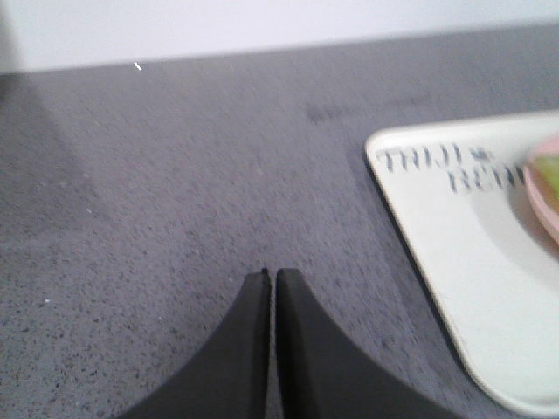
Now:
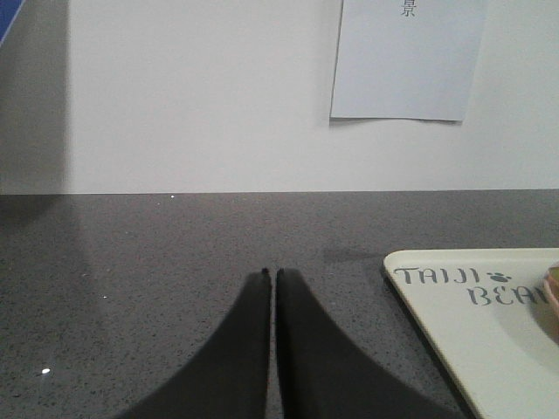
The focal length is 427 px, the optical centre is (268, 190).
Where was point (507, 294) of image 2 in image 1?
[486, 177]
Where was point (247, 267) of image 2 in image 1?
[228, 161]
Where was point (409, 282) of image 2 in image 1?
[390, 169]
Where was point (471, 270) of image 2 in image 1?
[454, 148]
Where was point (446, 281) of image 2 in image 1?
[428, 165]
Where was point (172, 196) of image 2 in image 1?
[138, 67]
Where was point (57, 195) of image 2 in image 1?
[9, 76]
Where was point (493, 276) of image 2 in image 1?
[475, 153]
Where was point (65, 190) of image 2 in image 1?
[17, 67]
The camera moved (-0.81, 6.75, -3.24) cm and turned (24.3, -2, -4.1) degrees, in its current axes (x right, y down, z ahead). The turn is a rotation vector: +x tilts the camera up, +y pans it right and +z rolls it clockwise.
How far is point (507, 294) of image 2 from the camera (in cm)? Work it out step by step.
Match in image 1: (486, 177)
Lens distortion: small
With the camera's turn undone = (486, 177) rotated by (-24.3, 2, 4.1) degrees = (520, 388)
Parallax in y = 388 - 294 = 94 px
Pixels from centre = 388 - 190 = 198 px
Depth = (focal length × move down - pixels from centre × move ahead) / parallax = (427 × 6.75 - 198 × (-3.24)) / 94 = (2882.25 - (-641.52)) / 94 = 3523.77 / 94 = 37.5 cm
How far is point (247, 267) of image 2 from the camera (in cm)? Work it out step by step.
Match in image 1: (228, 161)
Lens distortion: small
With the camera's turn undone = (228, 161) rotated by (-24.3, 2, 4.1) degrees = (237, 346)
Parallax in y = 346 - 267 = 79 px
Pixels from centre = 346 - 190 = 156 px
Depth = (focal length × move down - pixels from centre × move ahead) / parallax = (427 × 6.75 - 156 × (-3.24)) / 79 = (2882.25 - (-505.44)) / 79 = 3387.69 / 79 = 42.9 cm
